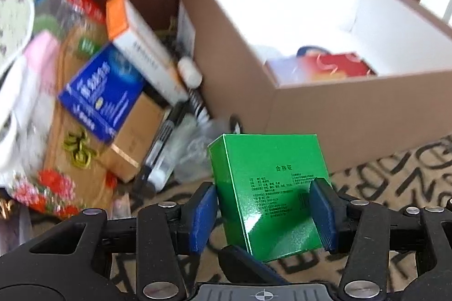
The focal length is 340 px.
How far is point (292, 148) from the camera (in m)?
0.164
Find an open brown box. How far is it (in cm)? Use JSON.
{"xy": [339, 90], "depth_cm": 23.1}
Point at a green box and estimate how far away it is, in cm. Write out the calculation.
Pixel: (270, 187)
Opposite edges: (263, 134), (285, 257)
Apparent size = sqrt((285 - 263)^2 + (257 - 134)^2) = 125 px
True size ≈ 5.7 cm
Distance = focal length * true size / apparent size = 340 * 5.7 / 125 = 15.5 cm
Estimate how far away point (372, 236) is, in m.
0.082
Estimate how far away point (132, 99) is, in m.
0.297
